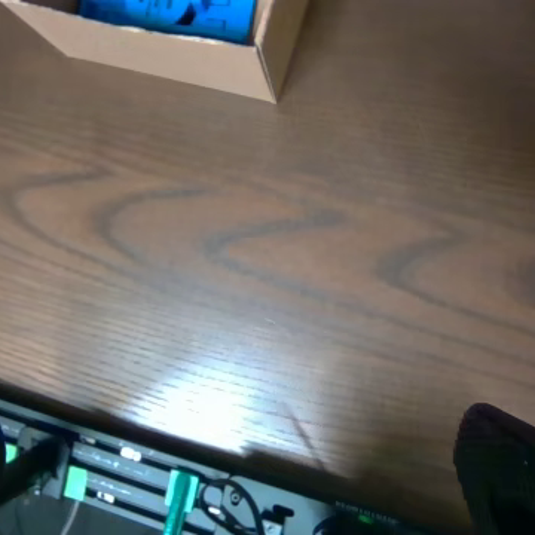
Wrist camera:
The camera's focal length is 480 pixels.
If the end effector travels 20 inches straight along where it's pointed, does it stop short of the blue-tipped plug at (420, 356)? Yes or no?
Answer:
I can't answer that: there isn't a blue-tipped plug in the photo.
